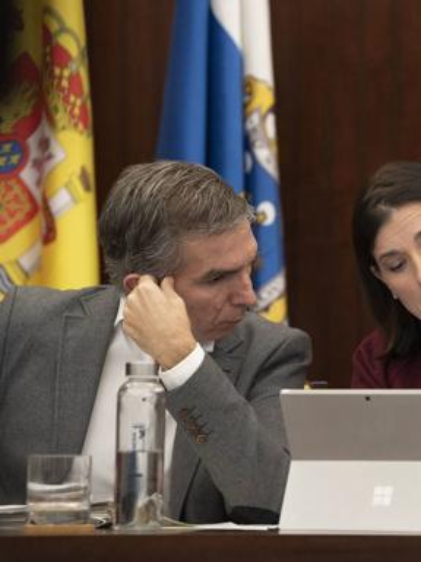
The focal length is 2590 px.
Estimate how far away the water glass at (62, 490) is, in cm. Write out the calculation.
Edge pixels: (57, 454), (57, 525)
True size ≈ 8.9 cm
Size in the image = 525 - 454 = 71 px
Distance from the camera = focal length · true size / size in the image = 2590 · 8.9 / 71 = 324.7 cm
